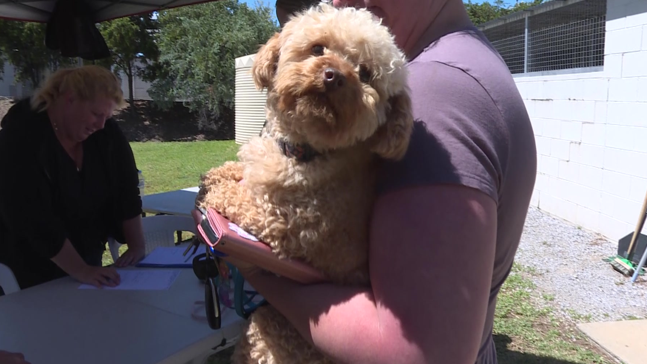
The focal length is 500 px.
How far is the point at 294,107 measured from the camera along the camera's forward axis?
45.7 inches

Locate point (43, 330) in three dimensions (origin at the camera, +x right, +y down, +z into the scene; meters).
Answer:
(-1.23, 0.66, 2.21)

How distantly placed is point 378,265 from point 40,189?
2.71 m

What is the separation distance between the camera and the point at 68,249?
2.95 metres

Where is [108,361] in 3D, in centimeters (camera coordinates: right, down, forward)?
(-84, 70, 196)

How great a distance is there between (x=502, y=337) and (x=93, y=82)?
12.2 feet

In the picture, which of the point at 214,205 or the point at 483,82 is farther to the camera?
the point at 214,205

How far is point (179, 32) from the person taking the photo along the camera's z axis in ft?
73.8

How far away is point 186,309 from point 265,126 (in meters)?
1.40

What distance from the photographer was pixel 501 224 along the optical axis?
42.4 inches

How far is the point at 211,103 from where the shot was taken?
21.8 m

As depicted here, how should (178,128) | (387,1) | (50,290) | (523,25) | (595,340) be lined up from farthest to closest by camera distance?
1. (178,128)
2. (523,25)
3. (595,340)
4. (50,290)
5. (387,1)

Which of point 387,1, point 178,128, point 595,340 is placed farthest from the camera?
point 178,128

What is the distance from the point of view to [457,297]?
96cm

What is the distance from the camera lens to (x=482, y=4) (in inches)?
1396

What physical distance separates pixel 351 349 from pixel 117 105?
3094mm

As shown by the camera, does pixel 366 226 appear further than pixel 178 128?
No

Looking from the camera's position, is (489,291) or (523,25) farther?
(523,25)

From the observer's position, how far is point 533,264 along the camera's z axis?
5.73 metres

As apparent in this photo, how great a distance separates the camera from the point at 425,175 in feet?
3.20

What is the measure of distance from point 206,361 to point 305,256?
2027 mm

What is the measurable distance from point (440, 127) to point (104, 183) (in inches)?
118

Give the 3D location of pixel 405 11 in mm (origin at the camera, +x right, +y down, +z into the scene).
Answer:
(209, -435, 1294)
